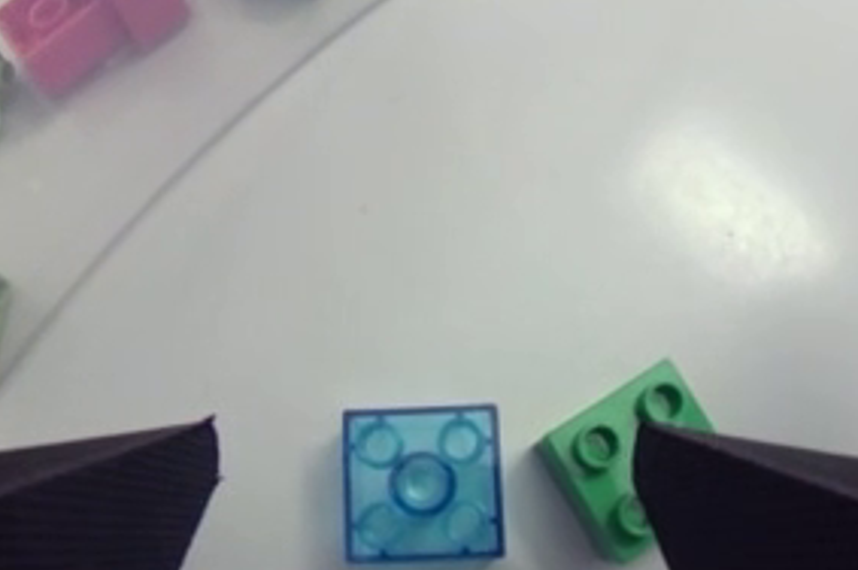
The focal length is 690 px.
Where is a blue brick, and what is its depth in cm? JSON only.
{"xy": [422, 450], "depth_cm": 13.3}
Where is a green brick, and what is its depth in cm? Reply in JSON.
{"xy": [589, 444], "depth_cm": 13.0}
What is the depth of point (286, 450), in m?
0.151
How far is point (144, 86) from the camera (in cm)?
14.7
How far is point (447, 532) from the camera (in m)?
0.127
